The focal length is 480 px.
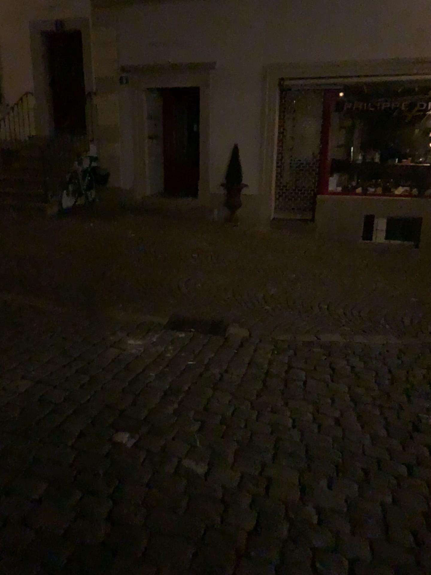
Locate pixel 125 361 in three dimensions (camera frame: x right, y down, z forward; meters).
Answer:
(-0.62, 0.56, 3.36)

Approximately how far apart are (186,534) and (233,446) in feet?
2.16

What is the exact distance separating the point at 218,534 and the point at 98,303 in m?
3.03

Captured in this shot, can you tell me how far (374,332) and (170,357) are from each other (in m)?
2.07

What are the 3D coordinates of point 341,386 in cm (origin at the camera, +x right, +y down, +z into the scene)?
(87, 72, 328)

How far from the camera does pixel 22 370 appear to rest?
304 cm

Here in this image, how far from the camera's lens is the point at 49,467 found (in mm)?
2127

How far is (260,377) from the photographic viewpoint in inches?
131

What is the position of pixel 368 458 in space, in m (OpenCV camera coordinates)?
(0.78, 0.90, 2.44)

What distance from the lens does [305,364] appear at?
364 cm

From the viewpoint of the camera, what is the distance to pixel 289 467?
231 cm

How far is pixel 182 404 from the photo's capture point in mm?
2844

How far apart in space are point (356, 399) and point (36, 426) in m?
1.95

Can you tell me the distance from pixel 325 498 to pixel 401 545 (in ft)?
1.14

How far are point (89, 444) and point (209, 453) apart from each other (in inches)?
22.9

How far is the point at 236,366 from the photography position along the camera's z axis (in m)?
3.50

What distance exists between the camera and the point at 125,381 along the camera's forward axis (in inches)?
120

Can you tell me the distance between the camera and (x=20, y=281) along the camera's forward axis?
500 centimetres
